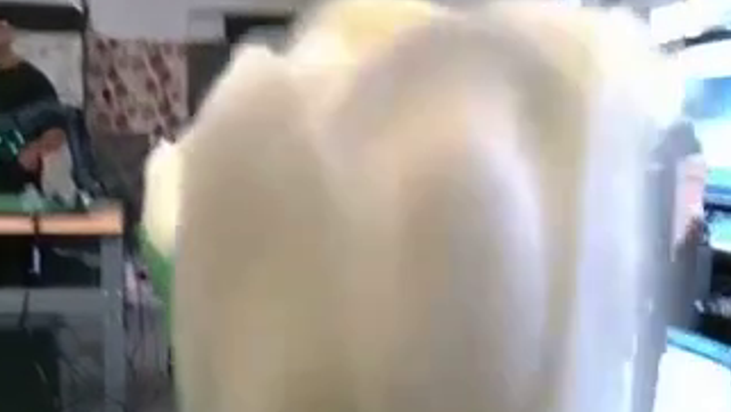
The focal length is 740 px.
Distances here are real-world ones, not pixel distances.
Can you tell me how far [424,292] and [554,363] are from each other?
0.013 metres

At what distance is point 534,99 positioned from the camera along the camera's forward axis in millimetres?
68

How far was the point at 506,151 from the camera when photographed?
0.066 m

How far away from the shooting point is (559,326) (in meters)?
0.065

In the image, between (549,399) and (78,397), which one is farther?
(78,397)

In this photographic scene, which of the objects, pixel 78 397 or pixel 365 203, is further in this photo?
pixel 78 397

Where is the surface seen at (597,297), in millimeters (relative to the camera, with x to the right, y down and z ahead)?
(20, 8, 67)

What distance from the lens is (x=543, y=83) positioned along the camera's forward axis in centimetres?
6.9

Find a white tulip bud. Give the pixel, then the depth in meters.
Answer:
[433, 297], 0.063 meters

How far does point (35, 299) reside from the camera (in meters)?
2.583

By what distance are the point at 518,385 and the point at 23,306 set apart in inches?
111.55

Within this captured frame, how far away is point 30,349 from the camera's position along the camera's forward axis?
2403 millimetres

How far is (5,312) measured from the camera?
2571 mm

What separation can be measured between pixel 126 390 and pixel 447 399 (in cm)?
297.6

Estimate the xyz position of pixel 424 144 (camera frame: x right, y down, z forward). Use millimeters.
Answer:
(5, -5, 66)

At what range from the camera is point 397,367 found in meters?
0.063

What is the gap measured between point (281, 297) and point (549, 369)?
24 mm
